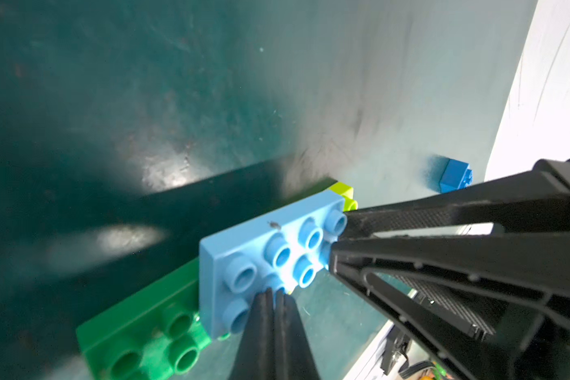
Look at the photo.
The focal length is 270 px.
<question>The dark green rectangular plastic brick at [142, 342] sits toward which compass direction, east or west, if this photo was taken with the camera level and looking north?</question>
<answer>west</answer>
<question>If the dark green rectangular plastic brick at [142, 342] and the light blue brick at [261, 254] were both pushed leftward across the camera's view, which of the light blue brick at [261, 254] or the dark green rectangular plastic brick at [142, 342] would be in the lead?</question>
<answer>the dark green rectangular plastic brick</answer>
